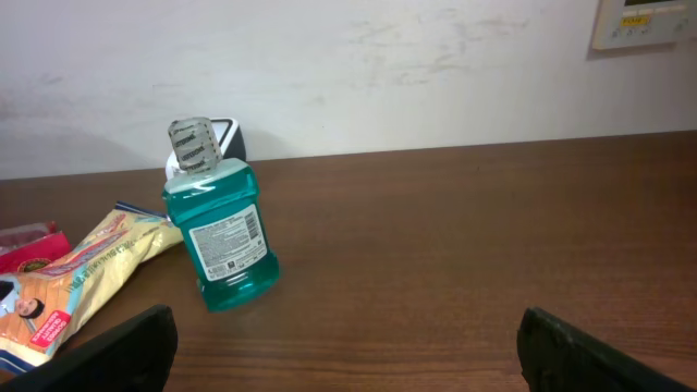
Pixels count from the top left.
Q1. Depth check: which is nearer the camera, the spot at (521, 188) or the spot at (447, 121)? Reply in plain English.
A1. Should be the spot at (521, 188).

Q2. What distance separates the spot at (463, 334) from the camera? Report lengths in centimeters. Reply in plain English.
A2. About 28.4 centimeters.

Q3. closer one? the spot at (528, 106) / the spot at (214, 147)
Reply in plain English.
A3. The spot at (214, 147) is nearer the lens.

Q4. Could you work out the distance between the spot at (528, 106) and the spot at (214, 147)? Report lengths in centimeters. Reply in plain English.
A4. Estimated: 51.5 centimeters.

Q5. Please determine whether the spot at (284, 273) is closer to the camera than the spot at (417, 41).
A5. yes

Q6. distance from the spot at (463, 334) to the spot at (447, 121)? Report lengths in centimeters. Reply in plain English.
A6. Best guess: 39.8 centimeters.

